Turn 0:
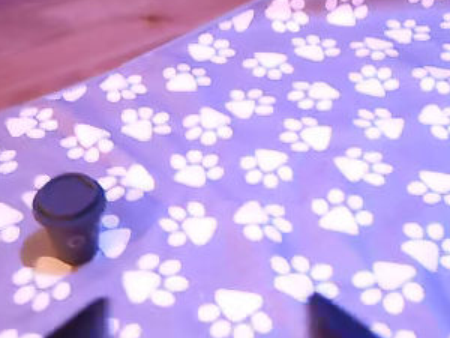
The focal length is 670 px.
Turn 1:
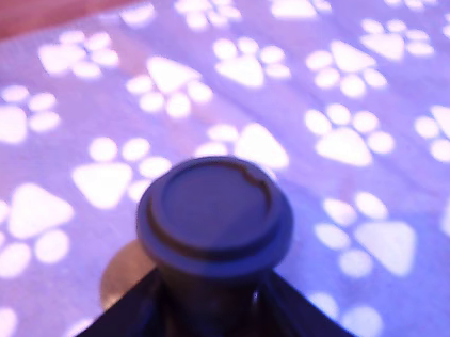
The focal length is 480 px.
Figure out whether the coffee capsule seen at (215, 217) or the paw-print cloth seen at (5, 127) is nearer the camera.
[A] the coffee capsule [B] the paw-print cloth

A

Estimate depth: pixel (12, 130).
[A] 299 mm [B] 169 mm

B

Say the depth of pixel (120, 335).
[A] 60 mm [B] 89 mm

B

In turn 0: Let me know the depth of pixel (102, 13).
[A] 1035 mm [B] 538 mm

B

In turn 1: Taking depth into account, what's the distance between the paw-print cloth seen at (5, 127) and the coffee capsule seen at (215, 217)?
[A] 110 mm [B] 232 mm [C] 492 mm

A

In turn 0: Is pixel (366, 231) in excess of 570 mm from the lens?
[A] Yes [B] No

B

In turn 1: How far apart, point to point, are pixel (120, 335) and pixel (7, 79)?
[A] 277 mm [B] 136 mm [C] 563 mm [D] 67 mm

B

